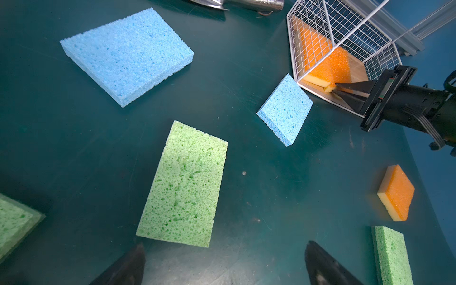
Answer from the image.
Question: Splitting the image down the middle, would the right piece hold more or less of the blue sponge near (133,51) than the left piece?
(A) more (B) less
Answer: (B) less

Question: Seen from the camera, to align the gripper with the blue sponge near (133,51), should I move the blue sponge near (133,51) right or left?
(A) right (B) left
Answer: (A) right

